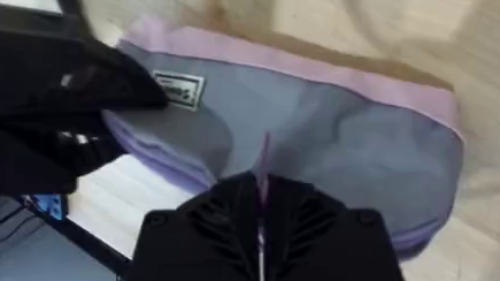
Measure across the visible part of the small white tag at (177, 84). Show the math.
True span ≈ 1.9 cm
Edges: (174, 104), (179, 73)
Span in pixels = √((179 - 174)² + (104 - 73)²) = 31 px
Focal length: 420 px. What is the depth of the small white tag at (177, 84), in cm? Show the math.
Depth = focal length × true span / span in pixels = 420 × 1.9 / 31 = 25.7 cm
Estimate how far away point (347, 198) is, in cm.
21.1
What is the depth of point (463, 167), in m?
0.263
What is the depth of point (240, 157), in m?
0.223
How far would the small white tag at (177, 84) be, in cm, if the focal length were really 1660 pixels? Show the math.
Depth = focal length × true span / span in pixels = 1660 × 1.9 / 31 = 101.7 cm
